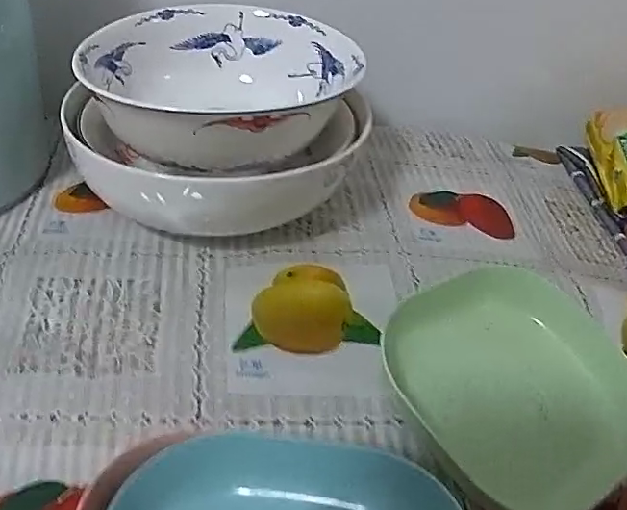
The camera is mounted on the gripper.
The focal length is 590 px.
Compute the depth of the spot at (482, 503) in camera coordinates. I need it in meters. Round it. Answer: Depth: 0.24 meters.
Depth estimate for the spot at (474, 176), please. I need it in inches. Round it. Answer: The depth is 19 inches.
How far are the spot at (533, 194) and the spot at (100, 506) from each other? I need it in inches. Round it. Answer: My estimate is 16 inches.
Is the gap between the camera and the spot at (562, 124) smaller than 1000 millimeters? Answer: Yep.
